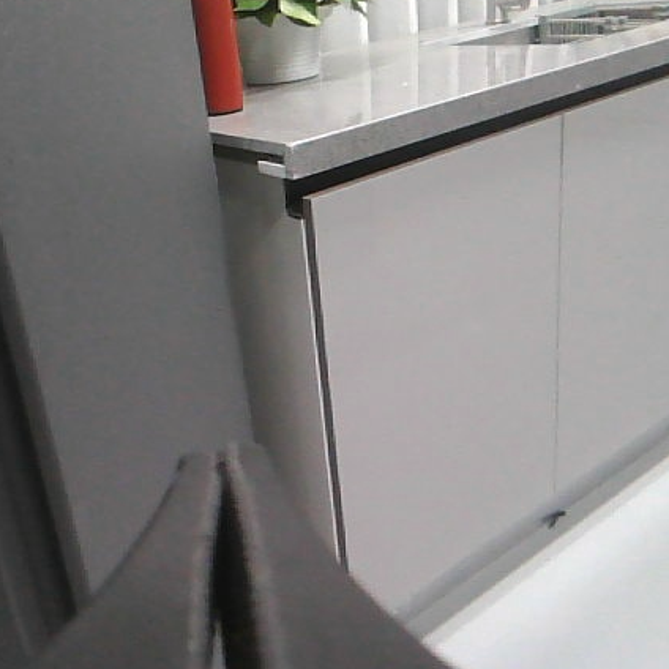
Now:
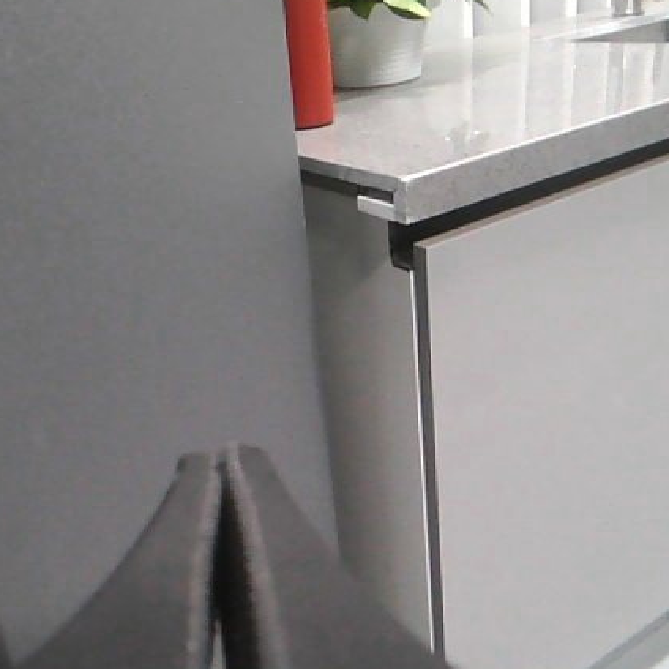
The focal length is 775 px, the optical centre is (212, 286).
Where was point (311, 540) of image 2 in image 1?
on the gripper
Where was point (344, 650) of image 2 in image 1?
on the gripper
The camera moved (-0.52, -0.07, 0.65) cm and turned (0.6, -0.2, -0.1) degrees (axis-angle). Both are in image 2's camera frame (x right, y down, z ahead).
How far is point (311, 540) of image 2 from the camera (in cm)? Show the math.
In image 1: it moves with the camera, so can't triangulate
Estimated depth: about 8.6 cm
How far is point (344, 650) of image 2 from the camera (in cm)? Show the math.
In image 1: it moves with the camera, so can't triangulate
Estimated depth: about 6.6 cm
